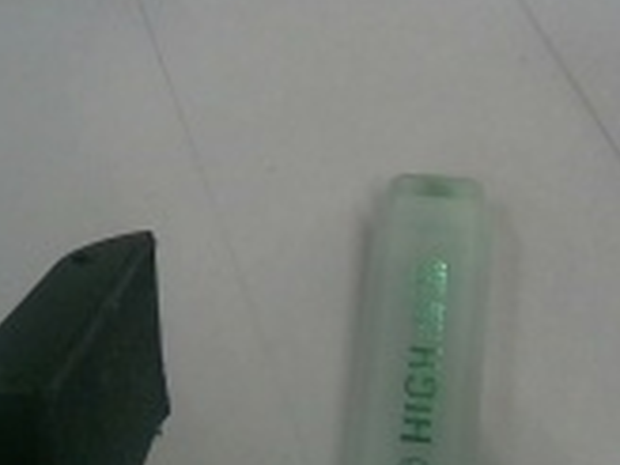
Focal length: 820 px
- Between the spot at (x=24, y=194) and the highlighter @ (x=413, y=413), what's closest to the camera? Reply in plain English.
- The highlighter @ (x=413, y=413) is in front.
- Between the spot at (x=395, y=349) and the spot at (x=338, y=32), what's closest to the camera? Reply in plain English.
- The spot at (x=395, y=349) is in front.
- Between the spot at (x=258, y=459) and the spot at (x=512, y=35), what's closest to the camera? Reply in plain English.
- The spot at (x=258, y=459) is in front.
